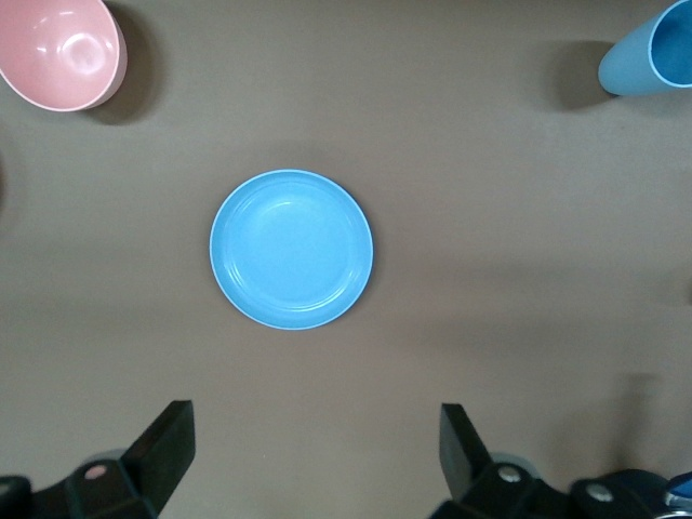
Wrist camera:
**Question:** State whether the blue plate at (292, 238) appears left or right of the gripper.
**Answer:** Left

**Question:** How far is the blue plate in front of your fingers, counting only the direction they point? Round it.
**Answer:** 37 centimetres

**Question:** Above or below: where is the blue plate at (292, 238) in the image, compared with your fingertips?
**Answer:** Above

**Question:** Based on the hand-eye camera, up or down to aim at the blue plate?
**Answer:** Up

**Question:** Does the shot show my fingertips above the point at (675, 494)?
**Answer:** Yes

